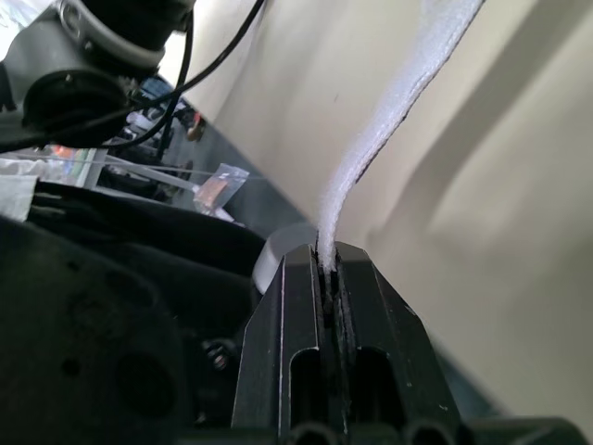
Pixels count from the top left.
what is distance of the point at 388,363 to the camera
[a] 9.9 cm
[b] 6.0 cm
[b]
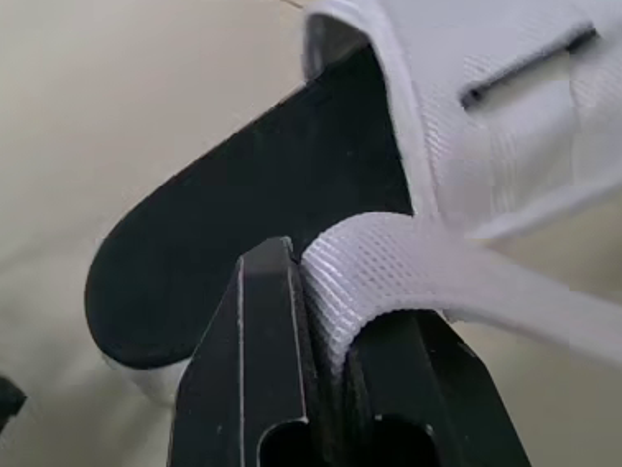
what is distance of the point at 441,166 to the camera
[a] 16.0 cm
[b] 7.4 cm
[a]
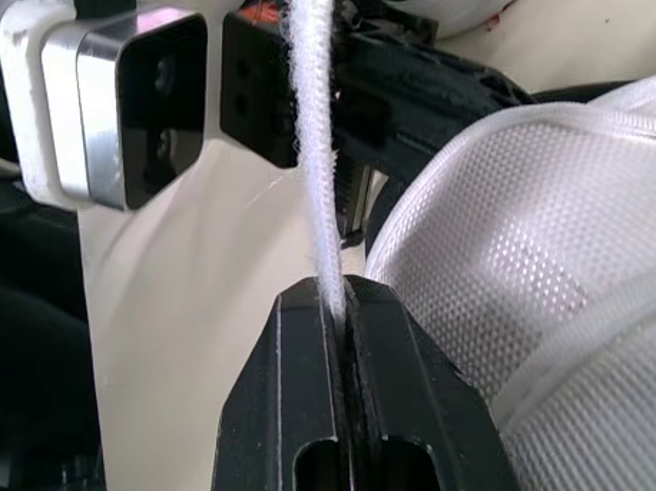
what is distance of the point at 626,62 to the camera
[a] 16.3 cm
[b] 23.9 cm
[a]
